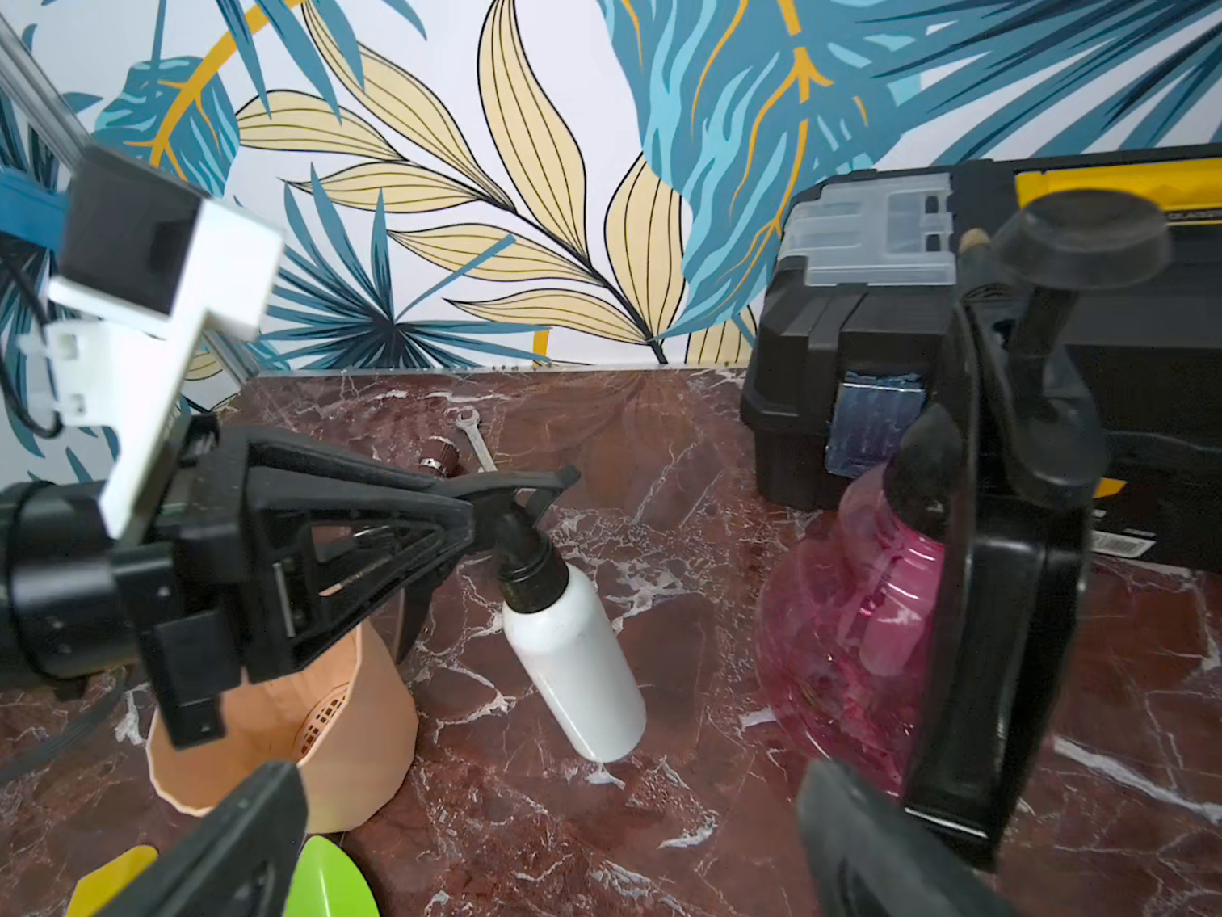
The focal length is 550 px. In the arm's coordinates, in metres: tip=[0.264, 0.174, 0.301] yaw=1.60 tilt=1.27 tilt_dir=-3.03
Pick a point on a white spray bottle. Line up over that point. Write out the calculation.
White spray bottle: at (560, 634)
Where the gripper would land: below the picture
Offset right in the picture ≈ -0.027 m
Offset up in the picture ≈ 0.102 m
Picture right, in the arm's axes = (cos(yaw), sin(yaw)) = (cos(1.60), sin(1.60)) = (-0.029, 1.000)
Picture up, in the arm's axes = (-sin(yaw), cos(yaw)) = (-1.000, -0.029)
Move = offset right * picture right + offset up * picture up = -0.027 * (-0.029, 1.000) + 0.102 * (-1.000, -0.029) = (-0.101, -0.030) m
Goal = tip + move = (0.264, 0.174) + (-0.101, -0.030) = (0.163, 0.144) m
Distance to move = sqrt((-0.101)^2 + (-0.030)^2) = 0.105 m
Already lined up (within 0.02 m)? 0.105 >= 0.02, so no
